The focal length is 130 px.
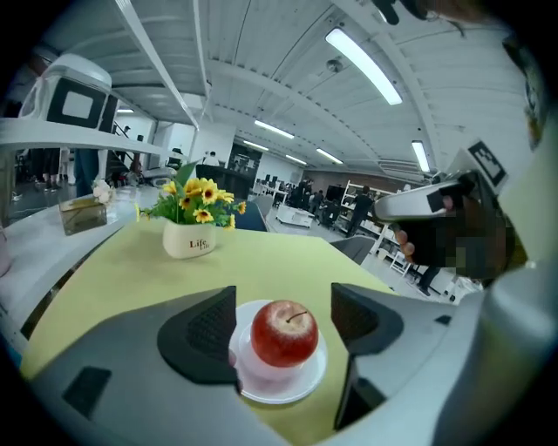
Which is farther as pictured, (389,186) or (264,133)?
(264,133)

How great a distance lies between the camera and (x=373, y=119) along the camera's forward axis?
1.961 meters

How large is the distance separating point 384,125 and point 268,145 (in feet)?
12.762

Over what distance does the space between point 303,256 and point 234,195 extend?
0.881m

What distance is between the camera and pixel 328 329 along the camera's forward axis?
0.186 metres

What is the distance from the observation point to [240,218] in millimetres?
731

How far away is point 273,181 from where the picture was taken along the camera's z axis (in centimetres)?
481.4

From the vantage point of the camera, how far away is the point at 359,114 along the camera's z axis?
2012mm

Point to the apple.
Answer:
(285, 333)

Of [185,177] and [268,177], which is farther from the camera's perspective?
[268,177]

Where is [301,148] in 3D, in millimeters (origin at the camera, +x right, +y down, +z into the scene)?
(789, -2847, 4667)

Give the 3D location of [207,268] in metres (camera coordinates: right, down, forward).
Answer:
(-0.153, 0.097, 0.245)

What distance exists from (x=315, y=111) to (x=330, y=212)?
310.0 centimetres

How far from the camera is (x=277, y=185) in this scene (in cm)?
468.9

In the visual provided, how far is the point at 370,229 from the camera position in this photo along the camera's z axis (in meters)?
3.740

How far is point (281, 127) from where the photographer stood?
3.914m

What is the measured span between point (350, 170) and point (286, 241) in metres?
5.557

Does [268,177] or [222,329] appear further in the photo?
[268,177]
